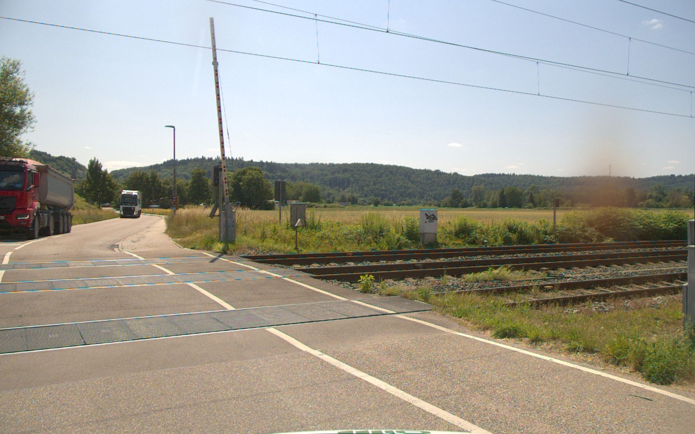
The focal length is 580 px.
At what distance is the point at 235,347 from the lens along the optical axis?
6.83 m

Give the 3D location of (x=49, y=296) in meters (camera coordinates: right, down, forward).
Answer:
(-5.24, 1.37, 10.08)

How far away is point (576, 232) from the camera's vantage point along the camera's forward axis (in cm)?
2901

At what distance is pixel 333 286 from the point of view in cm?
1191

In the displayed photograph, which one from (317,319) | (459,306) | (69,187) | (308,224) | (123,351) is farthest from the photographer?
(69,187)

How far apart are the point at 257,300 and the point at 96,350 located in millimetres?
3697

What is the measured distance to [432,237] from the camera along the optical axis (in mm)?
25642

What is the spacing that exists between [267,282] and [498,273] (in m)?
5.55

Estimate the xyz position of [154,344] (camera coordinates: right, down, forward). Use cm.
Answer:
(-236, 148, 692)

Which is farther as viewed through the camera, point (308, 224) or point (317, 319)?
point (308, 224)

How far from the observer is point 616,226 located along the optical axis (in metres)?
31.2

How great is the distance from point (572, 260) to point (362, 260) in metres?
6.38

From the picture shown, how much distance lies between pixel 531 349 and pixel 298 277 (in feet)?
22.8

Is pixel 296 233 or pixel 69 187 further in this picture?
pixel 69 187

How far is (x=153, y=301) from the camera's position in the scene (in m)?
9.85

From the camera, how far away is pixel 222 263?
1581cm

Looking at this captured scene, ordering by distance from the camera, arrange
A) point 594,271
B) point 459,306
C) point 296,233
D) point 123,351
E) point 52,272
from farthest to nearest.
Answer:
point 296,233, point 594,271, point 52,272, point 459,306, point 123,351

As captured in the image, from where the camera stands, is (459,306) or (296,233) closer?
(459,306)

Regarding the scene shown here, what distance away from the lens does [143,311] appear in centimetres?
912

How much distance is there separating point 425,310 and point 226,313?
314 centimetres

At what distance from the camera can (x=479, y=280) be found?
527 inches

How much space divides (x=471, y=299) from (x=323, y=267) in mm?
5582

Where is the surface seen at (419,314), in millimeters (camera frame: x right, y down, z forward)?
(1015, 1482, 8978)
